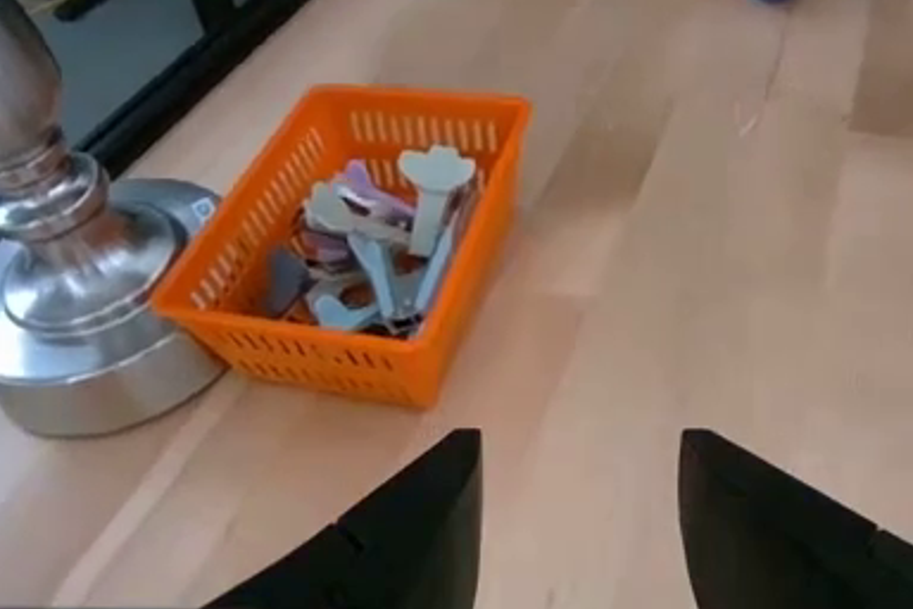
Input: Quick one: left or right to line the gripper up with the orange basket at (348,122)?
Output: left
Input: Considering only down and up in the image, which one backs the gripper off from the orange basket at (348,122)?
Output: down
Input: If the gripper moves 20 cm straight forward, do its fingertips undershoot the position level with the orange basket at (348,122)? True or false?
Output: true
